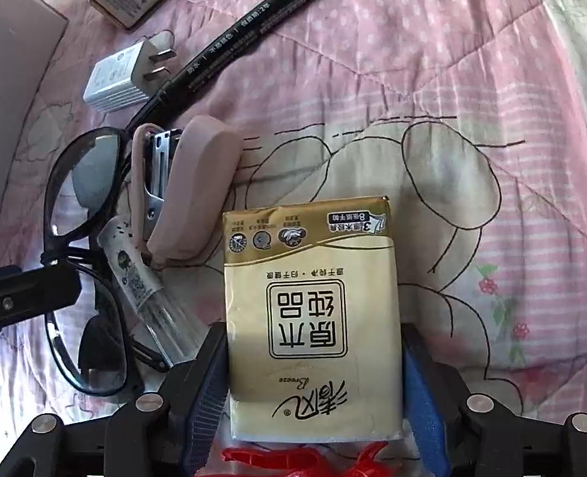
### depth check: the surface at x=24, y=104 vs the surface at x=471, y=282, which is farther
surface at x=24, y=104

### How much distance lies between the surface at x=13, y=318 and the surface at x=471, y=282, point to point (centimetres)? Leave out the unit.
17.9

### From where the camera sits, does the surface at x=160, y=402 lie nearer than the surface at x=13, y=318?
yes

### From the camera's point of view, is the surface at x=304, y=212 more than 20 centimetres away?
no

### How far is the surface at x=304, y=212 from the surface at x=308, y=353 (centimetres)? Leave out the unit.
4.1

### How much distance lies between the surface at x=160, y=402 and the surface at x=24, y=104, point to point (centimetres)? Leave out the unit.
28.7

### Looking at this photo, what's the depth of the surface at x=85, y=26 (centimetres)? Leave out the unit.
23.3

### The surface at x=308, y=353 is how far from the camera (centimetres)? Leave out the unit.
10.2

